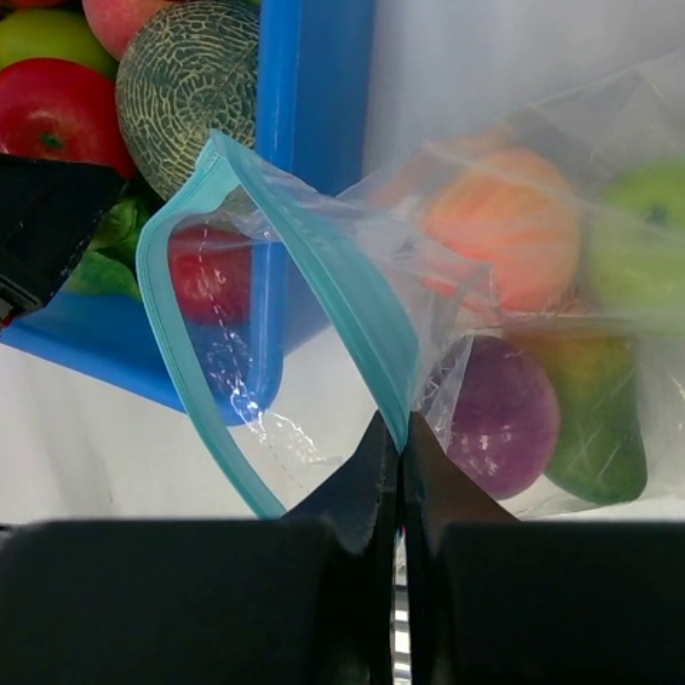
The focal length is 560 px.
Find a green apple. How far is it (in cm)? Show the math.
Location: (678, 253)
Edges: (677, 157), (677, 334)
Apparent size = 334 - 157 = 177 px
Real size ≈ 8.5 cm
Distance = focal length × real size / apparent size = 560 × 8.5 / 177 = 26.9 cm
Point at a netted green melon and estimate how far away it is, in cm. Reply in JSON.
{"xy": [187, 79], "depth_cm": 26.0}
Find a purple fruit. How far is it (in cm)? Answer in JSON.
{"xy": [507, 410], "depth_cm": 24.4}
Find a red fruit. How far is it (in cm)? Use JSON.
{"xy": [47, 107], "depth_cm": 28.9}
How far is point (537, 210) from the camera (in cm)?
26.9
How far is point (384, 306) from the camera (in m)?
0.137
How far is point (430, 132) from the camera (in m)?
0.336
